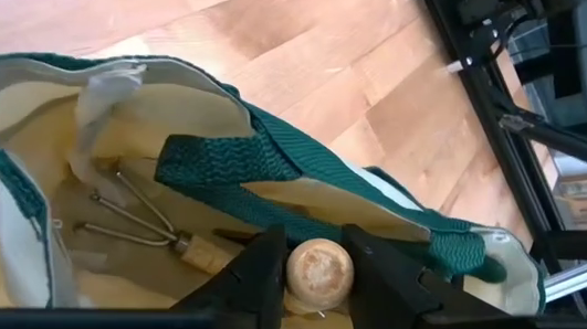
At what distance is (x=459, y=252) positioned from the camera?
0.456ft

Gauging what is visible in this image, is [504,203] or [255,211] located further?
[504,203]

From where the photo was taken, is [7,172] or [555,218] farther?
[555,218]

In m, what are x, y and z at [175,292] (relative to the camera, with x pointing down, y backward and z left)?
(0.071, -0.193, 0.066)

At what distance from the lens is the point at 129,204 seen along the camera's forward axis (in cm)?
18.8

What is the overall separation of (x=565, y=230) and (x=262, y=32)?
547 millimetres

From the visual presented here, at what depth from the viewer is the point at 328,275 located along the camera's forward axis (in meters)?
0.088

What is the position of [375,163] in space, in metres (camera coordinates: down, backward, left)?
(0.000, -0.358, -0.080)

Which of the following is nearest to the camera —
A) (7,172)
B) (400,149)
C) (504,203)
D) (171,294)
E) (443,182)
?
(7,172)

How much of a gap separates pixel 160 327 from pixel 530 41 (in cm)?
89.8

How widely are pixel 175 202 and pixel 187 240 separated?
22mm

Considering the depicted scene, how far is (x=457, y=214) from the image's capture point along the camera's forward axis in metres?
0.434

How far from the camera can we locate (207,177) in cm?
11.2

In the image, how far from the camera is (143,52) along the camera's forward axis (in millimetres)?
233

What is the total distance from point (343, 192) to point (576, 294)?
654 millimetres

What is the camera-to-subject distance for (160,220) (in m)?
0.192

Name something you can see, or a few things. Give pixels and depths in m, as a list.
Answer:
- wooden handle (321, 273): 0.088 m

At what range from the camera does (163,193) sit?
0.188 m
